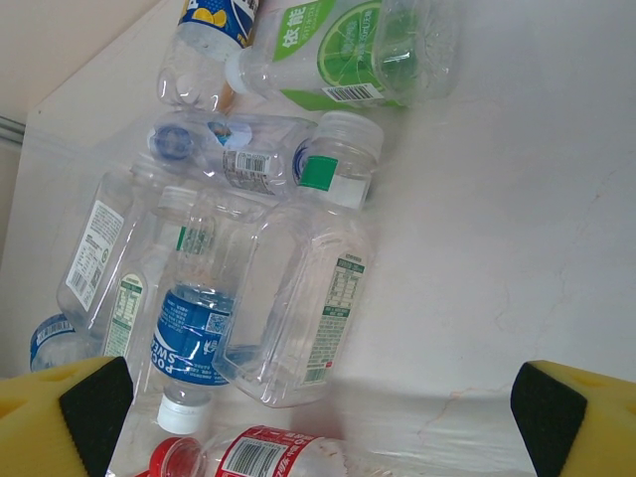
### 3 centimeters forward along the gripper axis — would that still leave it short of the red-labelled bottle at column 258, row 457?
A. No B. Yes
B.

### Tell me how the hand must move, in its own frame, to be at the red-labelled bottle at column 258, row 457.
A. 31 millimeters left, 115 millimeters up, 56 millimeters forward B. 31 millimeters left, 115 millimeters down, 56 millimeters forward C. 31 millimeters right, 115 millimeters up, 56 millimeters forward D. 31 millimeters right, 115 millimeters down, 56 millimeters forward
B.

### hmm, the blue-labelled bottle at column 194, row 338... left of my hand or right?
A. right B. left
B.

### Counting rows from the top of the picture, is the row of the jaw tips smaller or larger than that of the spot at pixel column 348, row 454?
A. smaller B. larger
A.

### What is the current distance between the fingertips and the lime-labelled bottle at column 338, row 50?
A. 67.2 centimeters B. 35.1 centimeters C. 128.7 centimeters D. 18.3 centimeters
D.

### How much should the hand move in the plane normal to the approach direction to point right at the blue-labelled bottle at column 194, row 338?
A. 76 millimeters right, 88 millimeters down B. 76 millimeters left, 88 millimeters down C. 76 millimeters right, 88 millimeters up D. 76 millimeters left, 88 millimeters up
B.

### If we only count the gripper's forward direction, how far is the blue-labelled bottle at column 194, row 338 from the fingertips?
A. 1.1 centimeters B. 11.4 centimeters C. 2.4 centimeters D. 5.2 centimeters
B.

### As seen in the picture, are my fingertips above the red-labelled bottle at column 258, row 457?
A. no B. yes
B.

